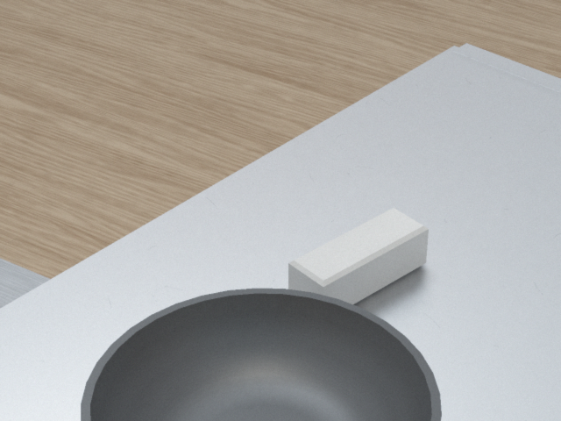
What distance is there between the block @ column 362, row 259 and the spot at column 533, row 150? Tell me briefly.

approx 5.3 in

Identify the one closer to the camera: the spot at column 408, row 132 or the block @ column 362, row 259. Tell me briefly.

The block @ column 362, row 259, by the look of it.

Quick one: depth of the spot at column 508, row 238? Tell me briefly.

Around 20.2 in.

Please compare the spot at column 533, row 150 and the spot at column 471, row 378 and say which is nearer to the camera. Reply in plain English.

The spot at column 471, row 378, by the look of it.

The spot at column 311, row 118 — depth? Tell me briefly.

Depth: 106.9 in.

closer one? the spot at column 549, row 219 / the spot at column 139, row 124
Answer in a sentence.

Pretty sure it's the spot at column 549, row 219.

